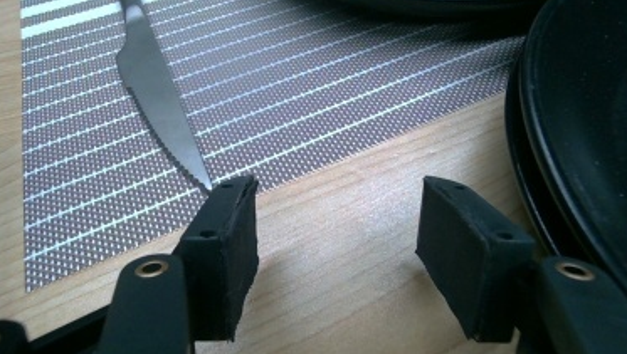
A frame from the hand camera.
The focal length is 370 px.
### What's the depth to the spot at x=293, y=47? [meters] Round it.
0.18 m.

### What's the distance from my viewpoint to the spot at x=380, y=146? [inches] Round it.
5 in.

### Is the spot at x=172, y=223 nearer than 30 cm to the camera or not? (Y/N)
Y.

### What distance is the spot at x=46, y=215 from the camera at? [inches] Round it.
5 in.

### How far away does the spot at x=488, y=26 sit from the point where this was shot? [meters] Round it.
0.18 m.

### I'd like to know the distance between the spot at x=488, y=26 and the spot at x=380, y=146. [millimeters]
95 mm.

